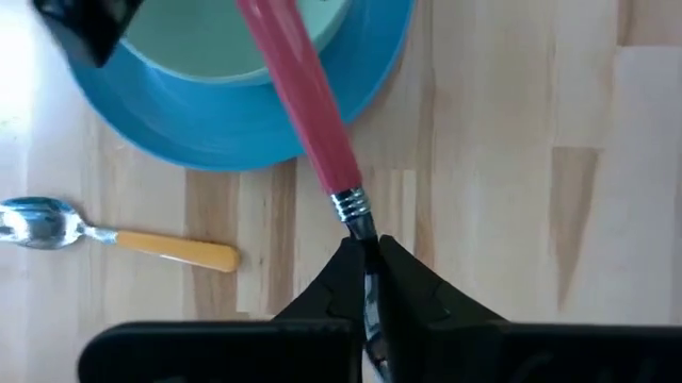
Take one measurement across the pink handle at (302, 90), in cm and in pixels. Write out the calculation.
Physical span ≈ 1.2 cm
Edge pixels: (282, 100), (326, 80)
Span in the image = √((326 - 282)² + (100 - 80)²) = 48 px
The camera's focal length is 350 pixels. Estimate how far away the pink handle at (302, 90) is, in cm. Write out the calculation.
Depth = focal length · physical span / span in the image = 350 · 1.2 / 48 = 8.8 cm
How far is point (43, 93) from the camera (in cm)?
27.7
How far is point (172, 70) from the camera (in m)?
0.179
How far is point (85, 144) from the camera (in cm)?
27.4
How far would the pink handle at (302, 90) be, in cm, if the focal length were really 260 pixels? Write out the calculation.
Depth = focal length · physical span / span in the image = 260 · 1.2 / 48 = 6.5 cm
